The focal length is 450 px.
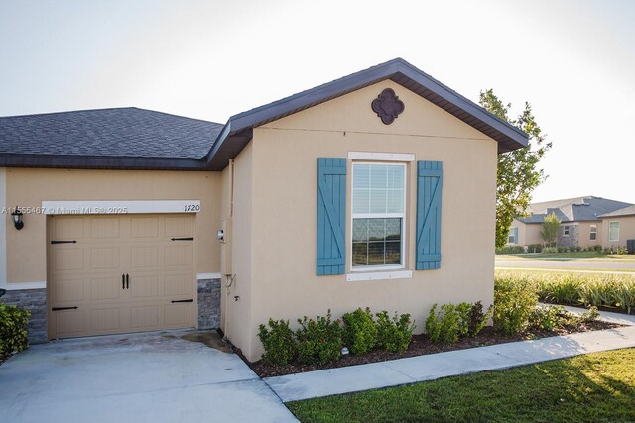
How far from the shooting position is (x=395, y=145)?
298 inches

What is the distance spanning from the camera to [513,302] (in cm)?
822

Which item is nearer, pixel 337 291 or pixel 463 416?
pixel 463 416

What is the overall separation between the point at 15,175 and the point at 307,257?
558 cm

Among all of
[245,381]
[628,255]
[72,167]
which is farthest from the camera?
[628,255]

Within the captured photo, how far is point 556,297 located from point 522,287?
3.64 ft

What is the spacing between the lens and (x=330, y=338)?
6.61 metres

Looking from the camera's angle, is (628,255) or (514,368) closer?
(514,368)

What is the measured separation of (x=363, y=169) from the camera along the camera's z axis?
747 cm

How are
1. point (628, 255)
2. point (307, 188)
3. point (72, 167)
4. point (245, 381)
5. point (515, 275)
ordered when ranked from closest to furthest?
point (245, 381) → point (307, 188) → point (72, 167) → point (515, 275) → point (628, 255)

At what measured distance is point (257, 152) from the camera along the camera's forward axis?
22.0 ft

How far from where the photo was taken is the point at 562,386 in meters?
5.46

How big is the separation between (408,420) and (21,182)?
7718 millimetres

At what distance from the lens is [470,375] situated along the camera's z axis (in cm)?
588

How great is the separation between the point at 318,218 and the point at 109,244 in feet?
14.8

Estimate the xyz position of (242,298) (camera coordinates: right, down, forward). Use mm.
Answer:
(-1216, 1417, 7305)

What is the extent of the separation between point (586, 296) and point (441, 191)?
5734mm

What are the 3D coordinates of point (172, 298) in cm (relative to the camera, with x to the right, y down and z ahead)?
(-298, 179, 923)

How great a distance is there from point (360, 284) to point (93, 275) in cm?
523

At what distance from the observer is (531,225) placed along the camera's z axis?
41281 mm

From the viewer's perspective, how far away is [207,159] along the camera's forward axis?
854cm

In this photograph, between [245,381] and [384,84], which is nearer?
[245,381]

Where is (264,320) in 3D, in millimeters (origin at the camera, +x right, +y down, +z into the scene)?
(-797, 1639, 6762)
